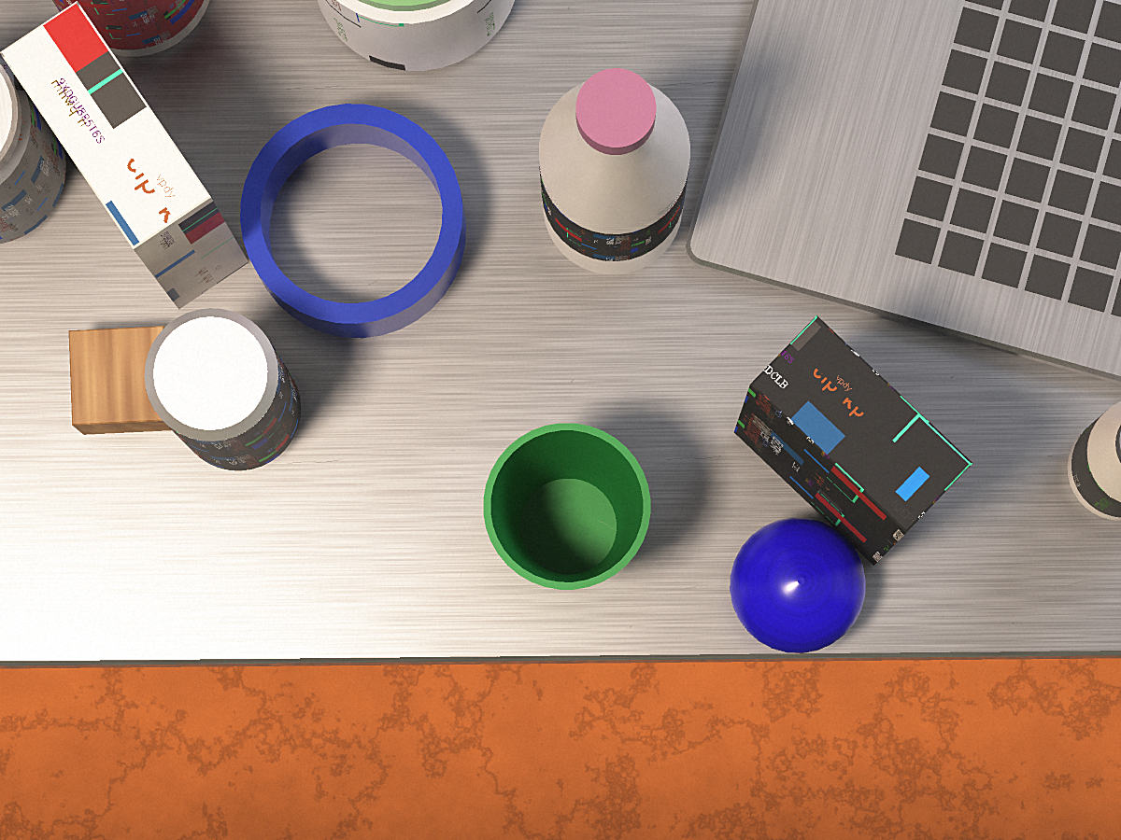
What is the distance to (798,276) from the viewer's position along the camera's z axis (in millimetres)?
1737

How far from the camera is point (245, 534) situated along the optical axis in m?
1.739

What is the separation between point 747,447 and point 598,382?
0.228 feet

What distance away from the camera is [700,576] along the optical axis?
5.694ft

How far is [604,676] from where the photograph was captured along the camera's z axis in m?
2.578

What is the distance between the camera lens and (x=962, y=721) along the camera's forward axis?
2573 mm

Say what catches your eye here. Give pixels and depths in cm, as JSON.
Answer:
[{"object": "box", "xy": [847, 441], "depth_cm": 156.0}, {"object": "ball", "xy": [797, 585], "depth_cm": 167.8}]

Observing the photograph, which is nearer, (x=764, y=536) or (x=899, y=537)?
(x=899, y=537)

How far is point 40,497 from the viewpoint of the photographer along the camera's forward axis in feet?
5.713

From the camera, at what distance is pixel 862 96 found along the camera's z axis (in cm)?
174.5

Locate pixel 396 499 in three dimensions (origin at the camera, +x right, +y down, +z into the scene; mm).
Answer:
(-70, 34, 1740)

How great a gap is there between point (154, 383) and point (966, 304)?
1.169 feet

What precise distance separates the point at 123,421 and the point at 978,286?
0.365 meters

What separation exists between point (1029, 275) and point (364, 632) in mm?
320

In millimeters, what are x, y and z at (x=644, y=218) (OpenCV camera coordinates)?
(33, -79, 1612)

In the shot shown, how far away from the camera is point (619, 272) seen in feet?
5.717

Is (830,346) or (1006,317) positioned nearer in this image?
(830,346)

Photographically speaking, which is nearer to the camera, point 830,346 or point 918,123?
point 830,346
